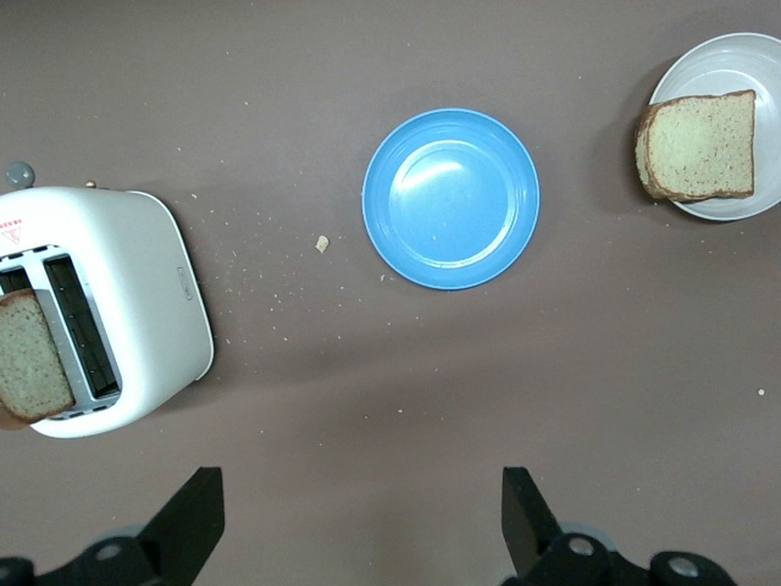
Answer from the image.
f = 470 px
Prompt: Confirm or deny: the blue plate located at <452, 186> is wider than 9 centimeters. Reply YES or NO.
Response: YES.

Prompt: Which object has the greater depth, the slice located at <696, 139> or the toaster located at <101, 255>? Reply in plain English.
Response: Between the slice located at <696, 139> and the toaster located at <101, 255>, the more distant from the lens is the slice.

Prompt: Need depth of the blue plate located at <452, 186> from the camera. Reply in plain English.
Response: The distance from the camera to the blue plate located at <452, 186> is 53.7 centimeters.

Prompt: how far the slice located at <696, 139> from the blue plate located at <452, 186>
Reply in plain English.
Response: distance from the slice located at <696, 139> to the blue plate located at <452, 186> is roughly 26.6 centimeters

